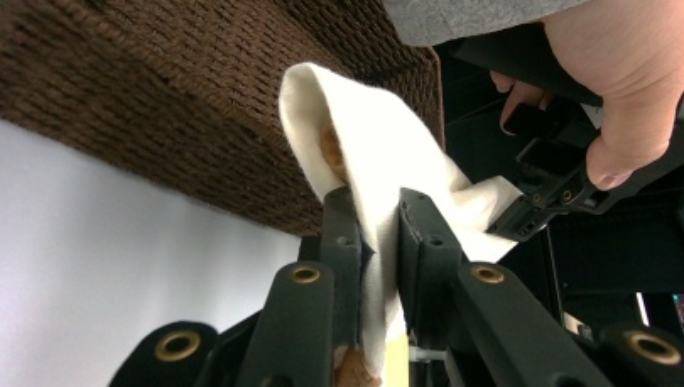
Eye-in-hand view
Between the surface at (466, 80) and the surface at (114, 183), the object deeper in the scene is the surface at (466, 80).
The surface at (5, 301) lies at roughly 19.2 centimetres from the camera.
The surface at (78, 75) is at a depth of 16.9 centimetres.
